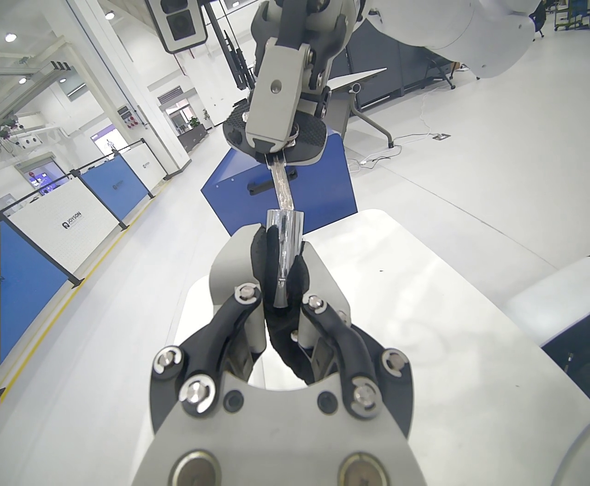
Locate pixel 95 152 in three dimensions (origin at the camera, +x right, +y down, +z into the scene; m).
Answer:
(-4.586, -2.347, 5.164)

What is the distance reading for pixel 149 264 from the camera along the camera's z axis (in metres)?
2.367

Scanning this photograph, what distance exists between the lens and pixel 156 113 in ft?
16.791

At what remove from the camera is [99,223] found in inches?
133.67

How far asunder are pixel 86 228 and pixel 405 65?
214.25 inches

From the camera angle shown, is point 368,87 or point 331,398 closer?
point 331,398

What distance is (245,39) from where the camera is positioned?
4.707 metres

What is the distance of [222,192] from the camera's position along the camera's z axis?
627 millimetres

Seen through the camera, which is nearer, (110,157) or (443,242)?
(443,242)

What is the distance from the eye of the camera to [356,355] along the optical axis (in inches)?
2.73

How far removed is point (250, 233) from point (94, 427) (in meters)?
1.698

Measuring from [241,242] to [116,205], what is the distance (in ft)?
15.758

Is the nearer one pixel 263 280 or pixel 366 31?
pixel 263 280

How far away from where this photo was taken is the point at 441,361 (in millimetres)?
287

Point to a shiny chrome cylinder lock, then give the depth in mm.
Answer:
[289,229], 118 mm

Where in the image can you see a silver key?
(283, 187)

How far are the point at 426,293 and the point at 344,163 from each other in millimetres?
382

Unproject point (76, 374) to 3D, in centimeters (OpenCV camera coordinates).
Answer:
(-147.6, 91.6, 146.7)

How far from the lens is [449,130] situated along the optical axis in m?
2.133
